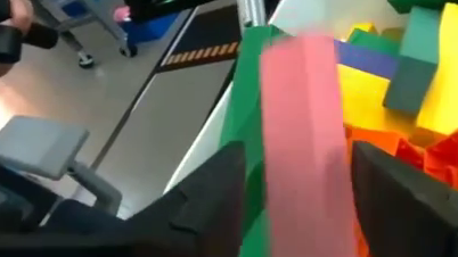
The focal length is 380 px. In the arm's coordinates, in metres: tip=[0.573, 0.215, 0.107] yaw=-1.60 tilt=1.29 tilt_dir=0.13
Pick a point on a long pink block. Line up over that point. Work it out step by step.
Long pink block: pixel (307, 152)
Going straight down, the gripper lands at: (296, 161)
Gap right in the image ≈ 0.004 m
Gap up in the image ≈ 0.001 m
Image right, in the arm's axes = (cos(yaw), sin(yaw)) = (cos(-1.60), sin(-1.60)) = (-0.029, -1.000)
Image up, in the arm's axes = (-sin(yaw), cos(yaw)) = (1.000, -0.029)
Move = gap right × image right + gap up × image up = 0.004 × (-0.029, -1.000) + 0.001 × (1.000, -0.029) = (0.001, -0.004) m
New position = tip + move = (0.573, 0.215) + (0.001, -0.004) = (0.574, 0.211) m
Distance to move = √(0.001² + (-0.004)²) = 0.004 m
Already lined up (within 0.02 m)? 0.004 < 0.02, so yes
